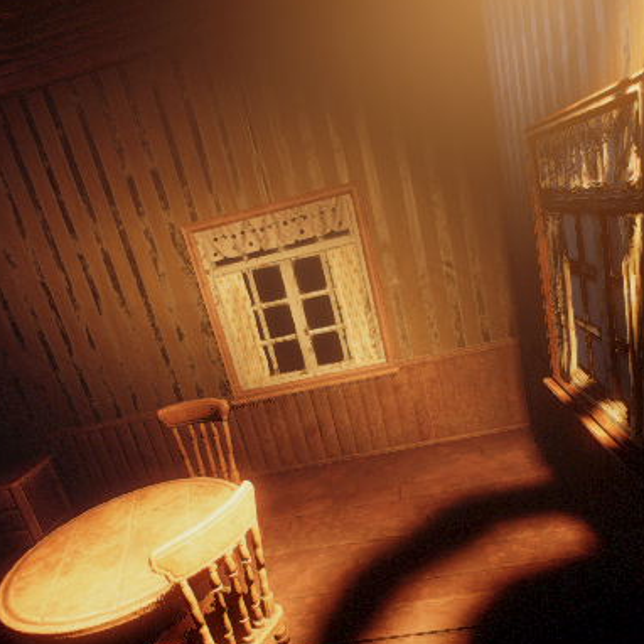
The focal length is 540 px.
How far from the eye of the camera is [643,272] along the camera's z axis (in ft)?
7.17

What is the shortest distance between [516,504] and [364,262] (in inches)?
91.5

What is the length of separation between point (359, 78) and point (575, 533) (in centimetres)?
371

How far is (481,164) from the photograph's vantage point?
4.56 m

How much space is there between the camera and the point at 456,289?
477cm

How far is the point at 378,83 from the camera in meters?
4.52

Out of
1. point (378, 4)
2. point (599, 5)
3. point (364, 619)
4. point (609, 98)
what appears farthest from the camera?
point (378, 4)

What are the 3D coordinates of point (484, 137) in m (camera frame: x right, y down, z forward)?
(1.30, -1.43, 4.52)

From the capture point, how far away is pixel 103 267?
5.02 metres

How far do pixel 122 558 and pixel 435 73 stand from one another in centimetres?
409

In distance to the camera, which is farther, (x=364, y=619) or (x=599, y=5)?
(x=364, y=619)

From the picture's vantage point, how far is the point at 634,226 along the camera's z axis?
222cm

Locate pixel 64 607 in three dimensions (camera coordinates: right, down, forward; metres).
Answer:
(-1.24, 1.38, 2.46)

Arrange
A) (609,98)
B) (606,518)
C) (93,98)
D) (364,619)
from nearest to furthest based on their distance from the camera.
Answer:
(609,98), (364,619), (606,518), (93,98)

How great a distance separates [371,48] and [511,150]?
4.45ft

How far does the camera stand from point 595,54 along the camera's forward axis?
247 centimetres

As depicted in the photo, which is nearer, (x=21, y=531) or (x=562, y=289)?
(x=562, y=289)

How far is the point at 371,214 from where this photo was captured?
4714 millimetres

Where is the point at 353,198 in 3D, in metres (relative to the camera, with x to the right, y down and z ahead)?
(0.26, -0.99, 4.63)

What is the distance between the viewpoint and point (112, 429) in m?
5.31

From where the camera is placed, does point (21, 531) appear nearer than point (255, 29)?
No

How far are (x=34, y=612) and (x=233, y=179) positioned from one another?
3507 mm

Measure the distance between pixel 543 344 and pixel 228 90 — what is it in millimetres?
3199
